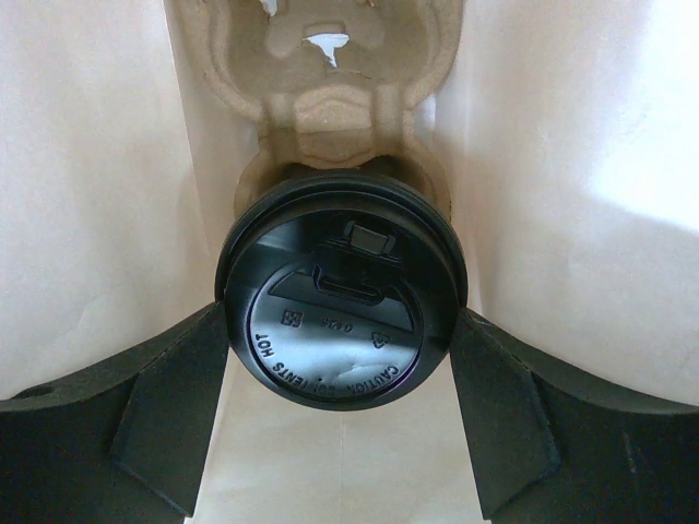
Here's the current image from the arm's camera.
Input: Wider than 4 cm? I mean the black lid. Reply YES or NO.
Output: YES
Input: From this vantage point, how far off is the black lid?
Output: around 13.4 cm
